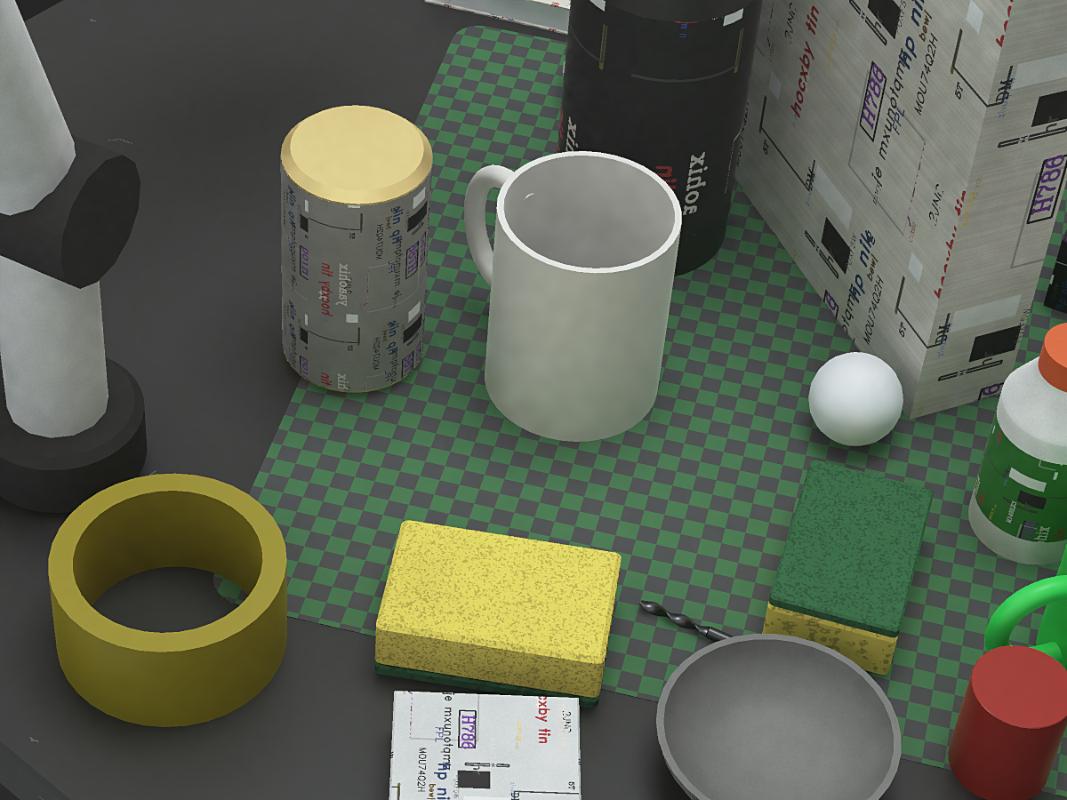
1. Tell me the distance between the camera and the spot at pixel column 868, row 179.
about 113.0 cm
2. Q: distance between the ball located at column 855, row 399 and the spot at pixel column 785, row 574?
about 10.9 cm
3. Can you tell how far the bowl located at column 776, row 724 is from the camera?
about 101.5 cm
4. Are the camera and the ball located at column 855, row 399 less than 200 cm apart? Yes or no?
yes
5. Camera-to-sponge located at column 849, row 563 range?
about 104.3 cm
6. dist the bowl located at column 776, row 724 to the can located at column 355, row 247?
about 27.2 cm
